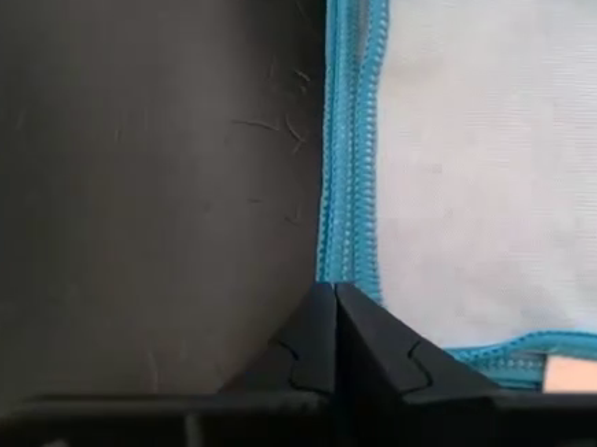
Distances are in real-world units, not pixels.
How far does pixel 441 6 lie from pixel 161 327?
129 millimetres

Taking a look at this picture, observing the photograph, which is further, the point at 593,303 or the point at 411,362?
the point at 593,303

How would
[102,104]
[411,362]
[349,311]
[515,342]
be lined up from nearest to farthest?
1. [411,362]
2. [349,311]
3. [515,342]
4. [102,104]

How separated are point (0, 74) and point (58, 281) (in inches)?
3.07

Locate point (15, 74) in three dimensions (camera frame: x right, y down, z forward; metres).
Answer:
(-0.096, -0.050, 0.148)

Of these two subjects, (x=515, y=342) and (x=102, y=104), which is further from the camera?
(x=102, y=104)

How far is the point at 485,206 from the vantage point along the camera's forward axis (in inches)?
4.94

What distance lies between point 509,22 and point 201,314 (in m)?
0.130

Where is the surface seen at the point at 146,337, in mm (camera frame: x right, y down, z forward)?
(-42, 31, 120)

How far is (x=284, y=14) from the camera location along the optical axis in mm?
154

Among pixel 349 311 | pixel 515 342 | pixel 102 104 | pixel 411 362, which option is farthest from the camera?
pixel 102 104

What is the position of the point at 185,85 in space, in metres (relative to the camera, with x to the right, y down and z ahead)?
(-0.037, -0.045, 0.145)

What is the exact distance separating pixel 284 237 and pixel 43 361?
2.93 inches

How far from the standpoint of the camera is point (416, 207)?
125 millimetres

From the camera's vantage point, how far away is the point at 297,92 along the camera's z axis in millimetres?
144

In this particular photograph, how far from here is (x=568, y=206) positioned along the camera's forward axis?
0.126 metres

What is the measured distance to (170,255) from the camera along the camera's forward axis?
0.128 m

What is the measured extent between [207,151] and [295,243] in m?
0.040

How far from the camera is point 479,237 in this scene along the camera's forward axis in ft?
0.403

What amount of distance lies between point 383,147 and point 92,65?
0.333 feet

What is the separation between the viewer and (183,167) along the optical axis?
0.136 m

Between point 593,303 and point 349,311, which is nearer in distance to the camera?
point 349,311

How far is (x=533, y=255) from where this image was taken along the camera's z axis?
12.2 centimetres
